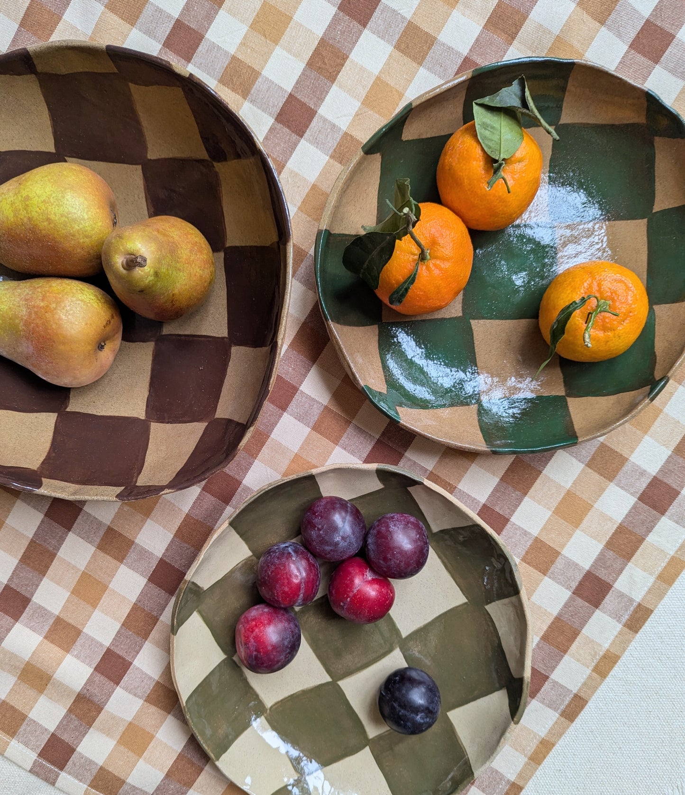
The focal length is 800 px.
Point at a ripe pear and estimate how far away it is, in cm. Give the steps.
Position in the image: (159, 266)
Endpoints: (103, 249), (212, 282)
Span in pixels = √((212 − 103)² + (282 − 249)²) = 114 px
Real span ≈ 7.4 cm
Distance from the camera = focal length × real span / span in pixels = 800 × 7.4 / 114 = 51.9 cm
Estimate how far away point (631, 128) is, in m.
0.58
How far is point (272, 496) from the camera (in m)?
0.60
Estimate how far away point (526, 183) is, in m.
0.55
